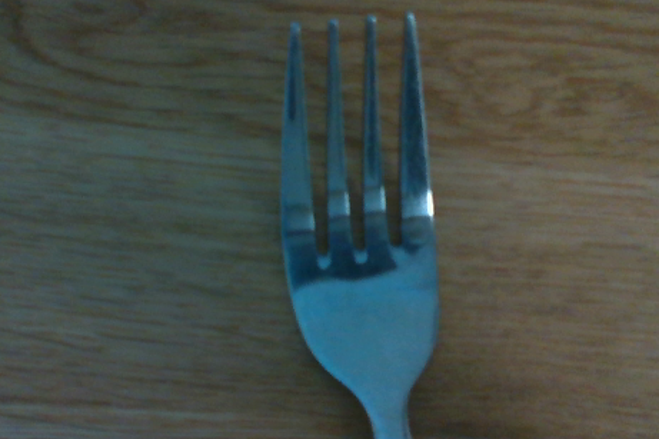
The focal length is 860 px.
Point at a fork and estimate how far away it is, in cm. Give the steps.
Location: (365, 302)
Edges: (295, 309), (438, 300)
Size in pixels = √((438 − 295)² + (309 − 300)²) = 143 px
Actual size ≈ 2.6 cm
Depth = focal length × actual size / size in pixels = 860 × 2.6 / 143 = 15.6 cm
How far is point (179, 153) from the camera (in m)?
0.161
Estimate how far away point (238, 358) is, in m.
0.156
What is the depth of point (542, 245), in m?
0.161
